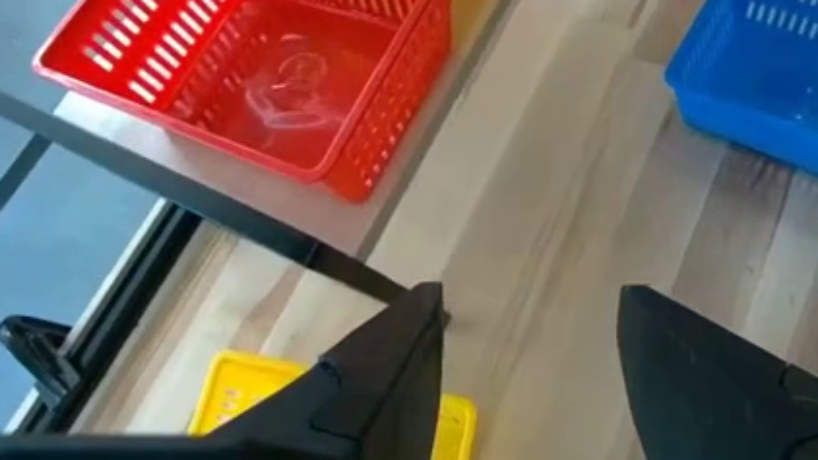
A card covers exactly one half of the image, left or right. Which half must it be if the part of the red basket seen at (254, 32) is showing?
Answer:
right
Nudging the red basket seen at (254, 32) so it sits further from the image's vertical centre line means moving it which way, left or right?
Answer:
left
Which side should I shove the yellow basket seen at (245, 375) from, right or left, so it slides out of the frame across the closer side edge?
Answer:
right
Splitting the image down the middle and listing items per half, on which half's list, left or right, does the yellow basket seen at (245, 375) not appear?
Answer:
right
